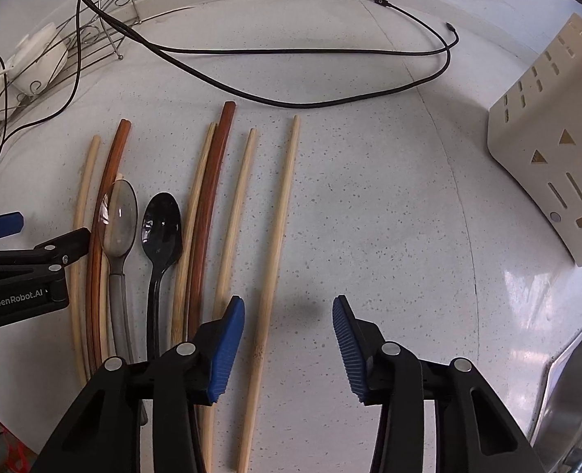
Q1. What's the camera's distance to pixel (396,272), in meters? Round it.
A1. Depth: 0.14 meters.

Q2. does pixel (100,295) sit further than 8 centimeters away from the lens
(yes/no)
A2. yes

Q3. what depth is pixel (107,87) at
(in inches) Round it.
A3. I'd say 7 inches.

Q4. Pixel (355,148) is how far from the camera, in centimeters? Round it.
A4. 16 centimeters or so.

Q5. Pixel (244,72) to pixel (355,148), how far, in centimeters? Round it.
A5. Roughly 11 centimeters in a straight line.

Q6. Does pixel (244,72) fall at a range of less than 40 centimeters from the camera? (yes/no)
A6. yes

